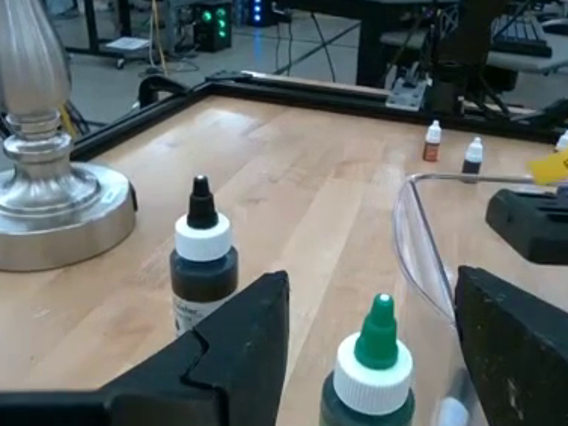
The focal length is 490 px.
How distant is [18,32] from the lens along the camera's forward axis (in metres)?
0.333

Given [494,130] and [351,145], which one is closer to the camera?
[351,145]

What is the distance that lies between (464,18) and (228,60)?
3.451 m

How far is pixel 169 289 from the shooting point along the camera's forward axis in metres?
0.356

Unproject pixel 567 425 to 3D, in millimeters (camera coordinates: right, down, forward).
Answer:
(38, 28, 63)

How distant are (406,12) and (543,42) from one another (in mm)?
296

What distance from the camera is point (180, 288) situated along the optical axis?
0.837ft

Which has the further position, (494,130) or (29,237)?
(494,130)

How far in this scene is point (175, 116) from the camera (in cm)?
68.6

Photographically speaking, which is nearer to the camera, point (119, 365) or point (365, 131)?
point (119, 365)

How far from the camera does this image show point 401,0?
3.351 ft

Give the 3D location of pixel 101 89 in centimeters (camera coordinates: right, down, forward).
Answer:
(-120.6, -82.4, 331.5)

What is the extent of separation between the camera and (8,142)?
379mm

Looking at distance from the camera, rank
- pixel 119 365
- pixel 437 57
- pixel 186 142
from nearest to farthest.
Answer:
pixel 119 365 → pixel 186 142 → pixel 437 57

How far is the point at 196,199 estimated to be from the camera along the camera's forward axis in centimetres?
24.2

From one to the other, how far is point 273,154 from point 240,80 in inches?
11.12

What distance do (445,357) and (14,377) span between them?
0.250 metres

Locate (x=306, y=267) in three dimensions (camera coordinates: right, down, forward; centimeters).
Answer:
(1.8, 4.2, 38.4)

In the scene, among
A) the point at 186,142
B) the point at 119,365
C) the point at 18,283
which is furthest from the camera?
the point at 186,142

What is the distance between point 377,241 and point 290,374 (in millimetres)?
165

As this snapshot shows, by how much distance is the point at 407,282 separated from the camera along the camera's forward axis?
35.9 cm

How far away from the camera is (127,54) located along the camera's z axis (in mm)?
3668

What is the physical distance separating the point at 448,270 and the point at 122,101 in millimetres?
3058
